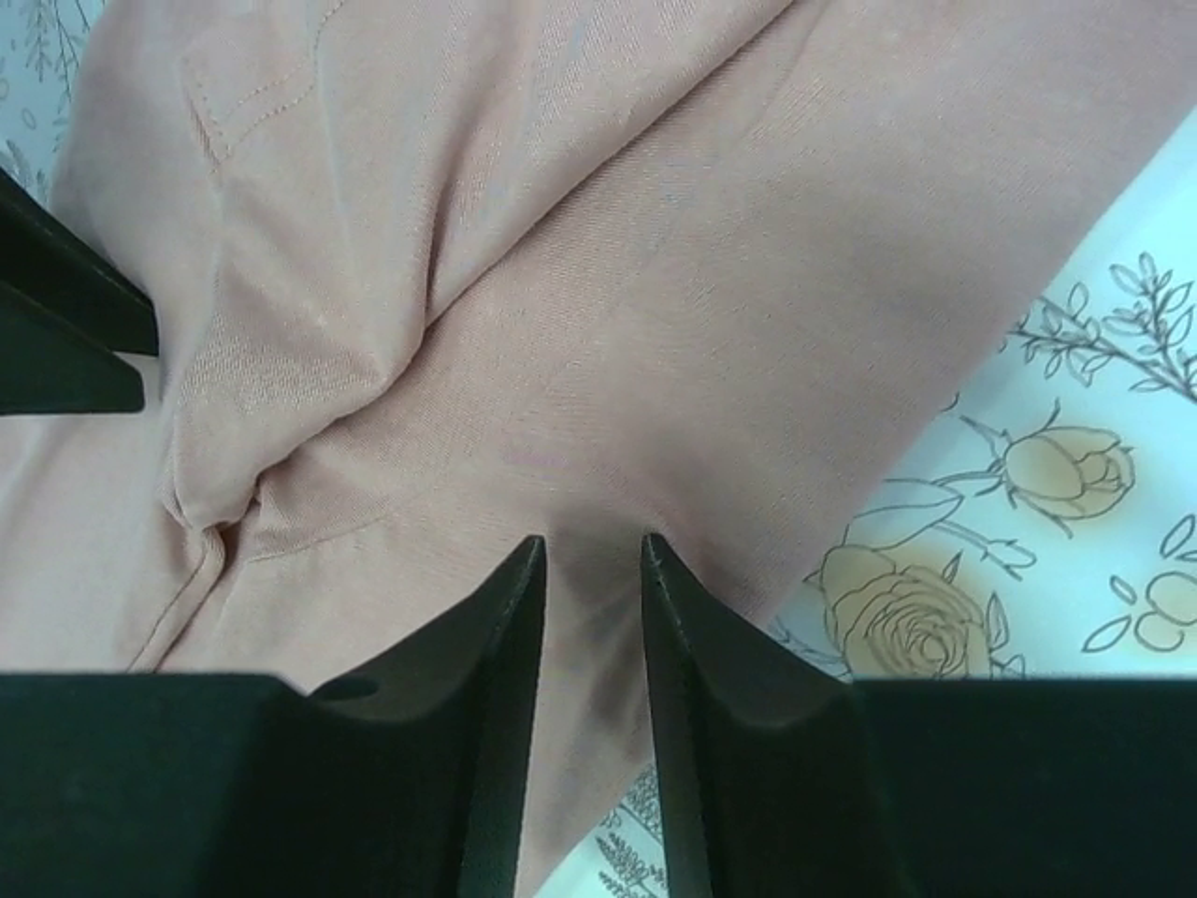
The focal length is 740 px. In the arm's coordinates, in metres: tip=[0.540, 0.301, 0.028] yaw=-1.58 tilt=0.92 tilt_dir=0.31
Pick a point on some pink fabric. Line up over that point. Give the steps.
Pink fabric: at (584, 272)
Spot straight below the gripper: (602, 548)
Offset right in the picture ≈ -0.004 m
Offset up in the picture ≈ 0.057 m
Picture right, in the arm's axes = (cos(yaw), sin(yaw)) = (cos(-1.58), sin(-1.58)) = (-0.009, -1.000)
Picture up, in the arm's axes = (-sin(yaw), cos(yaw)) = (1.000, -0.009)
Move = offset right × picture right + offset up × picture up = -0.004 × (-0.009, -1.000) + 0.057 × (1.000, -0.009) = (0.057, 0.003) m
Target = tip + move = (0.540, 0.301) + (0.057, 0.003) = (0.597, 0.304) m
Length of the move = √(0.057² + 0.003²) = 0.057 m
Lined up before the move (within 0.02 m)? 0.057 ≥ 0.02, so no
